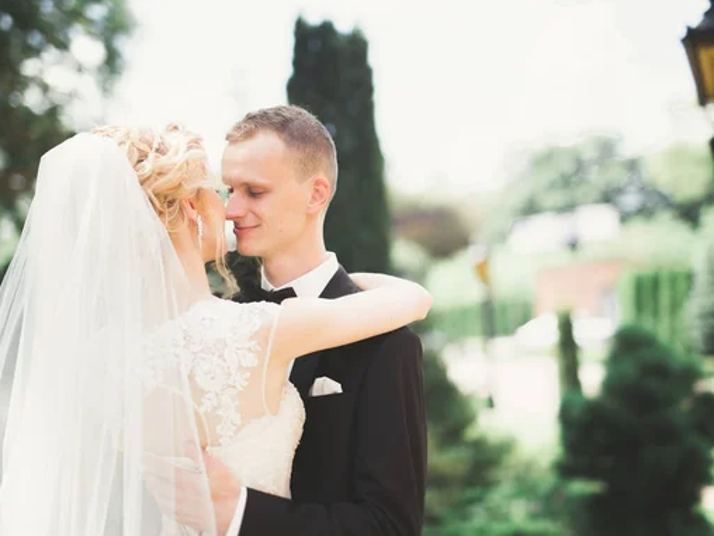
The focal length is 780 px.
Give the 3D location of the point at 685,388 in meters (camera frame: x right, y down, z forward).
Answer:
(3.27, 1.21, 7.77)

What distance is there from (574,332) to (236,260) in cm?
1008

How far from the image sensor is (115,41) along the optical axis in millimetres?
11470

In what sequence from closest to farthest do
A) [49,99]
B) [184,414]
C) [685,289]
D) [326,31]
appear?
1. [184,414]
2. [326,31]
3. [49,99]
4. [685,289]

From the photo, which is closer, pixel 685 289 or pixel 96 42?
pixel 96 42

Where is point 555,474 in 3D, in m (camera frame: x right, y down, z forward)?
(2.31, 2.40, 9.06)

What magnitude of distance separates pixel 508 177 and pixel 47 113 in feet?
157

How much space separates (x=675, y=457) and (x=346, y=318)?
21.3 ft

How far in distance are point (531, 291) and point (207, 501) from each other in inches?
1588

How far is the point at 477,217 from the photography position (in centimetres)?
5537

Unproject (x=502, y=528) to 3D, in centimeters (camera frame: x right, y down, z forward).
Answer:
(160, 286, 858)

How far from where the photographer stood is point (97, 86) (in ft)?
37.2

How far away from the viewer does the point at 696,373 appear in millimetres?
7768

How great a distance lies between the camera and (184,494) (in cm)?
187

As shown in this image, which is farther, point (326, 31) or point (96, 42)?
point (96, 42)

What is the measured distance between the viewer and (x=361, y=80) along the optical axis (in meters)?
7.28

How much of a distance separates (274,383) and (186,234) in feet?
1.63

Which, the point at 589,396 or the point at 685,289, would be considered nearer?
the point at 589,396

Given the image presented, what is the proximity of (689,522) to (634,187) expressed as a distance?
145 feet

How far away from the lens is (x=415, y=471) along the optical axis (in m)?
2.09

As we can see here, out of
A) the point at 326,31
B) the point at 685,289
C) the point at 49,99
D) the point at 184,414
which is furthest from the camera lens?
the point at 685,289

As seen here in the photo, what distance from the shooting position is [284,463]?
6.58 ft

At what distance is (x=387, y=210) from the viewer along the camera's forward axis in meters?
7.57
